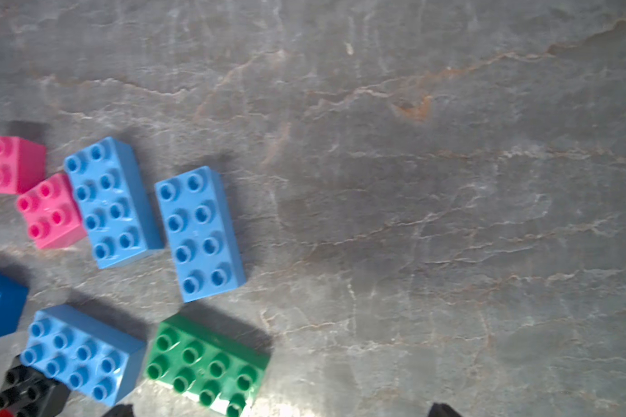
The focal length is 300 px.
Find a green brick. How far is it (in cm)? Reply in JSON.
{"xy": [189, 354], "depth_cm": 16.6}
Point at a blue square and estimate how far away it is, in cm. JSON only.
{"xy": [101, 170], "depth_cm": 17.1}
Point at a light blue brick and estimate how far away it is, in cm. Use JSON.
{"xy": [77, 350], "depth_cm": 17.3}
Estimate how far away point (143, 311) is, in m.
0.191
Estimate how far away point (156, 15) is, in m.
0.181
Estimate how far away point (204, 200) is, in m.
0.161
